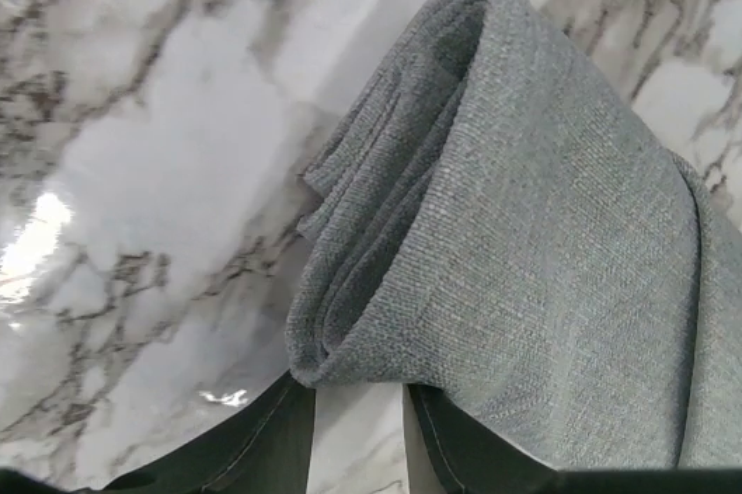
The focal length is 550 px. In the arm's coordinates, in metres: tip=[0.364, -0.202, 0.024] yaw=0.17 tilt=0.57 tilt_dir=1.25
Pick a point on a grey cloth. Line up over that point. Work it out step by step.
Grey cloth: pixel (518, 256)
Where the gripper would land: (346, 361)
Error right in the image: about 0.035 m
Error up in the image: about 0.036 m
Image right, in the arm's axes = (cos(yaw), sin(yaw)) = (cos(0.17), sin(0.17)) = (0.986, 0.169)
Image up, in the arm's axes = (-sin(yaw), cos(yaw)) = (-0.169, 0.986)
Move = error right * image right + error up * image up = 0.035 * (0.986, 0.169) + 0.036 * (-0.169, 0.986) = (0.028, 0.041) m
Target = tip + move = (0.364, -0.202) + (0.028, 0.041) = (0.392, -0.161) m
Length of the move = sqrt(0.028^2 + 0.041^2) = 0.050 m
Lined up to begin with (within 0.02 m)? 0.050 >= 0.02, so no
